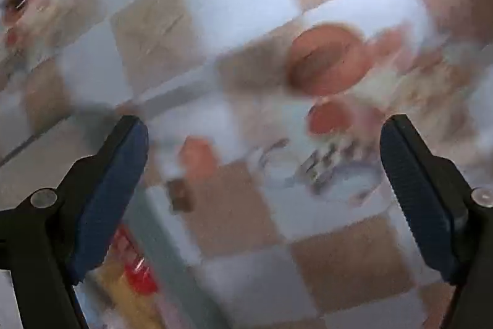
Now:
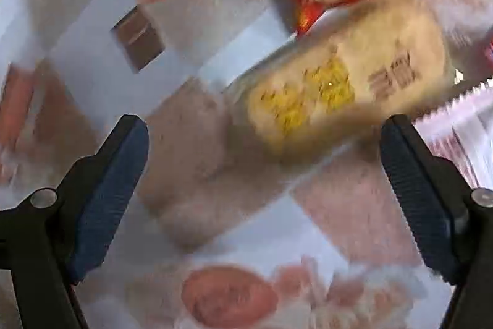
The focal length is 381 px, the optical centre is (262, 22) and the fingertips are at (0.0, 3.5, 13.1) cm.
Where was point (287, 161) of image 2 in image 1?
out of view
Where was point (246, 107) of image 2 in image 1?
out of view
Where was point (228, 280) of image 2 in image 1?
[335, 39]
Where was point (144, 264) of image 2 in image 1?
[264, 23]
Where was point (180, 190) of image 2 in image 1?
out of view
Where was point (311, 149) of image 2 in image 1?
out of view
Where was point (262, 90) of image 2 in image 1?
out of view
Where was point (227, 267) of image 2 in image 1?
[337, 26]
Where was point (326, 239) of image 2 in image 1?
[423, 6]
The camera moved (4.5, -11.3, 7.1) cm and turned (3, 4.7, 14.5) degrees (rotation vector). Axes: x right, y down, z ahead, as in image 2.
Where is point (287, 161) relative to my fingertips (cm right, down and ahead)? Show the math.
In image 1: out of view, so can't triangulate
Depth by eye ~ 14.0 cm
Right of the camera ~ 0.9 cm
Down from the camera ~ 5.4 cm
Offset = (right, down, depth) - fingertips = (0.9, 5.4, 14.0) - (0.0, 3.5, 13.1) = (0.9, 1.9, 0.9) cm
Between the fingers? no
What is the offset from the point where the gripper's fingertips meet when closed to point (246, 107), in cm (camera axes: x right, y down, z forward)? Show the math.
In image 1: out of view, so can't triangulate
Depth by eye ~ 14.4 cm
Right of the camera = (x - centre x) * depth / focal length = (246 - 262) * 14.4 / 381 = -0.6 cm
Down from the camera = (y - centre y) * depth / focal length = (107 - 22) * 14.4 / 381 = 3.2 cm
Offset = (right, down, depth) - fingertips = (-0.6, 3.2, 14.4) - (0.0, 3.5, 13.1) = (-0.6, -0.3, 1.3) cm
Between the fingers? maybe
